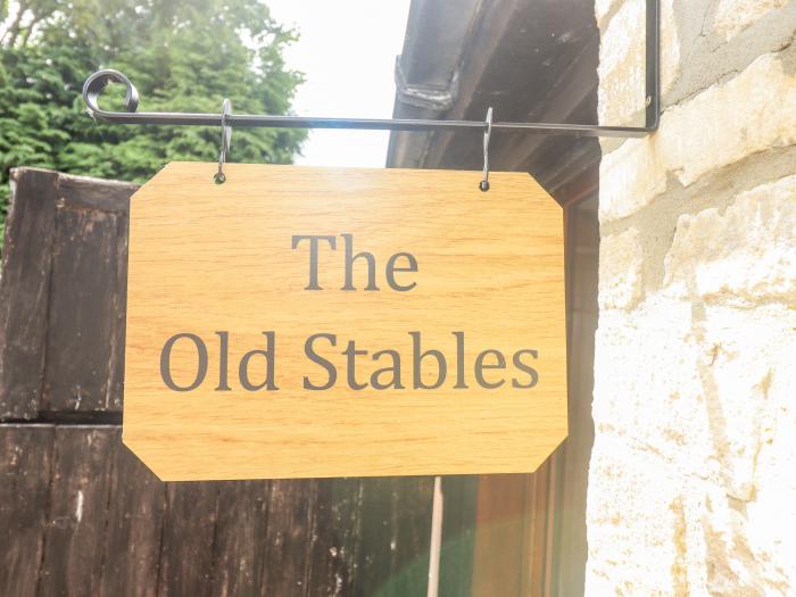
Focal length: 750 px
Operator: How far does the horizontal metal rod at (x=320, y=123) sit from the spot at pixel (x=699, y=433)? No need to be exact.
Robot: 43 cm
Operator: So how far is the spot at pixel (x=548, y=263) from the spot at pixel (x=461, y=288)? No need to be exact.
Robot: 9 cm
Operator: I need to know: is the spot at pixel (x=699, y=433) nearer the camera than the spot at pixel (x=461, y=288) is? Yes or no?
Robot: yes
